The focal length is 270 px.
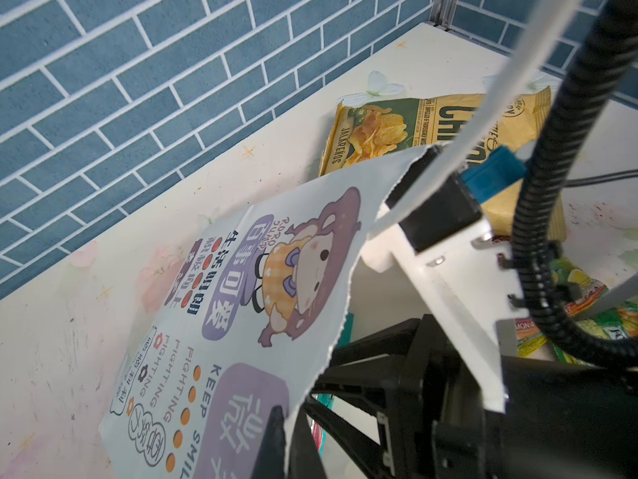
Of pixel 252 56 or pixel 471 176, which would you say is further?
pixel 252 56

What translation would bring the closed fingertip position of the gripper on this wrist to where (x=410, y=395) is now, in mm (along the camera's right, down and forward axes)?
(50, 2, 23)

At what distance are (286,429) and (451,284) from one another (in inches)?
3.10

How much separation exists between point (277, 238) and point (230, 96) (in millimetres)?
414

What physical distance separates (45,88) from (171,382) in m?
0.392

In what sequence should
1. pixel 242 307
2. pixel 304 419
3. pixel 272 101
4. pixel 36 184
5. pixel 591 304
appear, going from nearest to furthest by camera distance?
pixel 304 419 < pixel 242 307 < pixel 591 304 < pixel 36 184 < pixel 272 101

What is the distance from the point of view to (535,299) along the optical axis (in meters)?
0.099

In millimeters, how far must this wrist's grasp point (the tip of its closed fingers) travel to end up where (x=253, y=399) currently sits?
18

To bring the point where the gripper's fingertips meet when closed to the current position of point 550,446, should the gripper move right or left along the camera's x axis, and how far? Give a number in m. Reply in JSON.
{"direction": "right", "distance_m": 0.090}

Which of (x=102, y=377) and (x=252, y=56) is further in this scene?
(x=252, y=56)

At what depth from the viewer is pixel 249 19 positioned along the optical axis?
417mm

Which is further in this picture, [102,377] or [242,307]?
[102,377]

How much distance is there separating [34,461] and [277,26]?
2.192 feet

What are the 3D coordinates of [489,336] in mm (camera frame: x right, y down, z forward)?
(65, 36, 111)

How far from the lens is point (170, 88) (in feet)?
1.307

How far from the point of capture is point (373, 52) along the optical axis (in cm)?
61.6

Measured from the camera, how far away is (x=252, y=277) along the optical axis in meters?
0.147

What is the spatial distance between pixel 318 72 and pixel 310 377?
583 millimetres

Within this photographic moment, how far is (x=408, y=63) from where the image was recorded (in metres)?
0.568

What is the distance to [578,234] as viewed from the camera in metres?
0.369

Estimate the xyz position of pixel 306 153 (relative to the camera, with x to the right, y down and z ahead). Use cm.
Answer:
(-2.6, -13.7, 48.1)

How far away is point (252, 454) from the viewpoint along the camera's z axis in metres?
0.088

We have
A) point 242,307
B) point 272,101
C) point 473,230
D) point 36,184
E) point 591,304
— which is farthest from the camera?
point 272,101

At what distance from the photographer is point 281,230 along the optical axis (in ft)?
0.505

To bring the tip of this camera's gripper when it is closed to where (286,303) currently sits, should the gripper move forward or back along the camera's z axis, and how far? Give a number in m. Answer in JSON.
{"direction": "forward", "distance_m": 0.027}

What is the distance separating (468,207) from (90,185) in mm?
528

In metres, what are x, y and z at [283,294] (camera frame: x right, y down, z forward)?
(-0.017, 0.024, 0.120)
